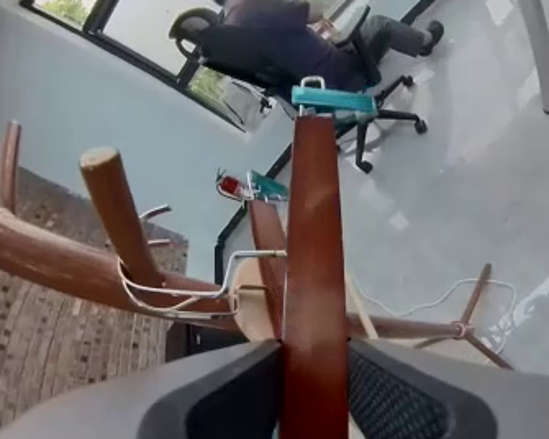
Tell me the distance from the camera to the peg seen at (118, 225). Give it in inches.
4.5 inches

Identify the one closer to the camera: the point at (395, 77) or the point at (523, 285).
the point at (523, 285)

Depth to the point at (213, 4), please. Give it in inches.
57.4 inches

